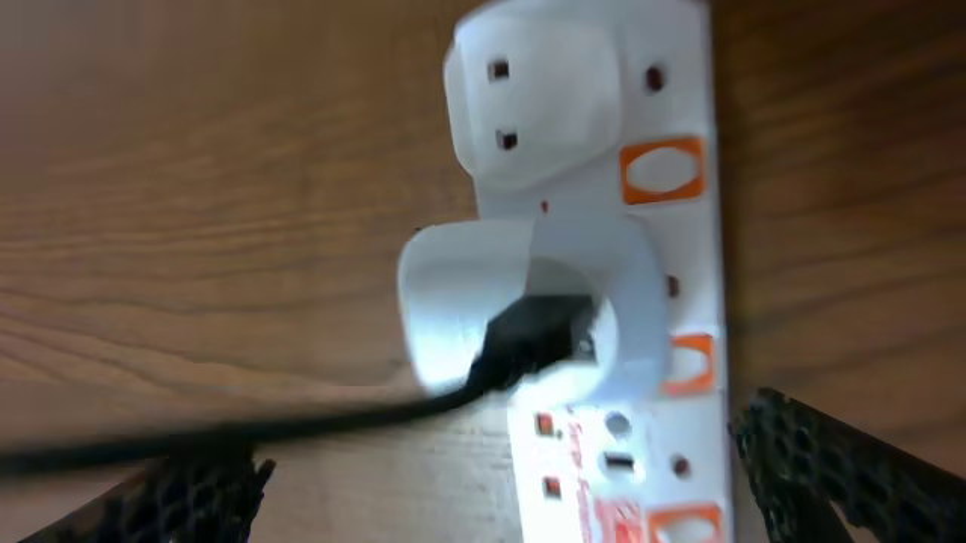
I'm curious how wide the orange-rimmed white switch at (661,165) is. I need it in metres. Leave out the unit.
0.021
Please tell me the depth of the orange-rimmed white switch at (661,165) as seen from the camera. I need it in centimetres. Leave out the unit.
12.8
